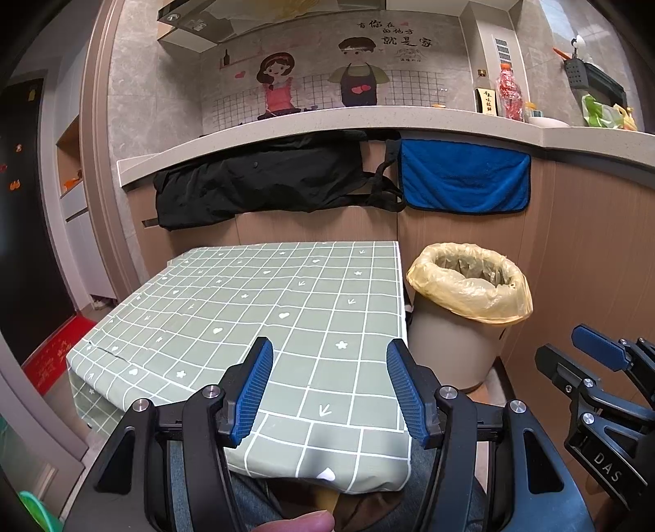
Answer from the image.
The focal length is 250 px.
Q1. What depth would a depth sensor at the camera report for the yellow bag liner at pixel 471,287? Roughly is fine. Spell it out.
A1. thirty-eight centimetres

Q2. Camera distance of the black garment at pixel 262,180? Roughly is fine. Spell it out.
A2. fifty-eight centimetres

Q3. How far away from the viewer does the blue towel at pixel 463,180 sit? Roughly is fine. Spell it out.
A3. fifty centimetres

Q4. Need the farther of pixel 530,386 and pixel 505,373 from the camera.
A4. pixel 505,373

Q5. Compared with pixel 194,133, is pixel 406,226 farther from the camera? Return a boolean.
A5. false

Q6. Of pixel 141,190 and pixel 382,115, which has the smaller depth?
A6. pixel 382,115

